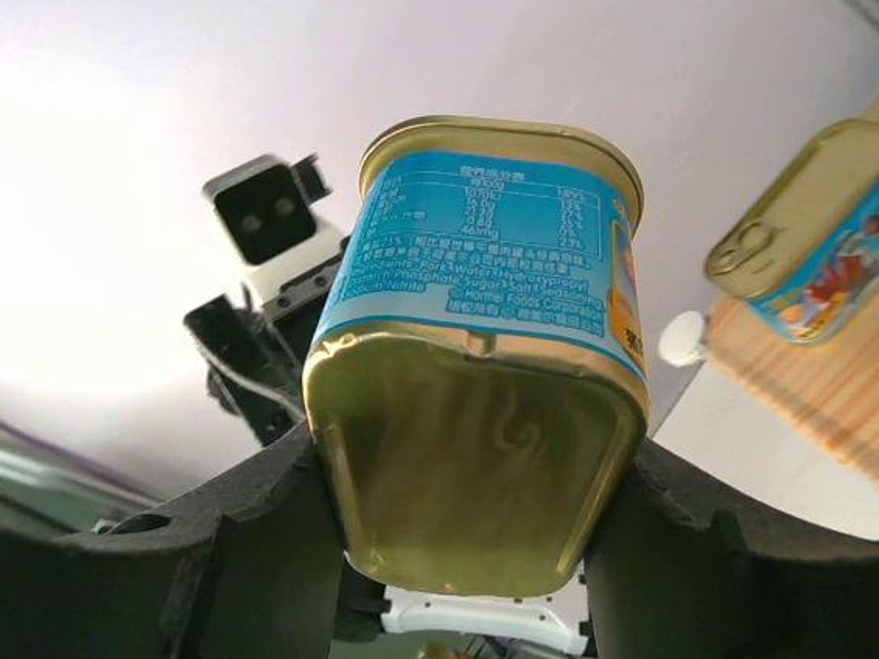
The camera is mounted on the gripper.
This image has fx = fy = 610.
How wide must the gripper open to fit around the tin at [473, 373]?
[a] 1.3 inches
[b] 1.9 inches
Answer:
[b] 1.9 inches
Measure longest side of the tin at [473, 373].
[a] 5.6 inches
[b] 8.7 inches
[c] 3.6 inches
[d] 13.4 inches
Answer:
[c] 3.6 inches
